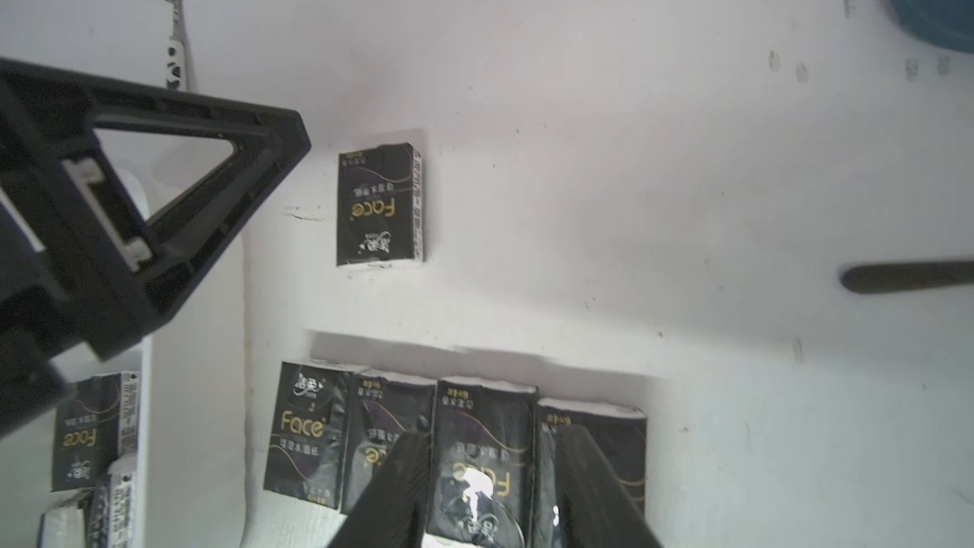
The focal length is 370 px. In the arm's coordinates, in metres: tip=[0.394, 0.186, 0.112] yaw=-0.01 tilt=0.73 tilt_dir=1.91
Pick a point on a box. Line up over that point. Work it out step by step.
Box: pixel (485, 423)
Where the gripper would land: (519, 383)
Error right in the picture ≈ -0.015 m
Error up in the picture ≈ -0.016 m
Picture right, in the arm's axes = (cos(yaw), sin(yaw)) = (cos(-0.01), sin(-0.01)) = (1.000, -0.010)
Picture up, in the arm's axes = (-sin(yaw), cos(yaw)) = (0.010, 1.000)
Move = error right · picture right + error up · picture up = -0.015 · (1.000, -0.010) + (-0.016) · (0.010, 1.000) = (-0.015, -0.016) m
Target = tip + move = (0.394, 0.186) + (-0.015, -0.016) = (0.379, 0.170) m
Distance to move = √((-0.015)² + (-0.016)²) = 0.022 m
Lined up before moving (within 0.02 m)? 0.022 ≥ 0.02, so no
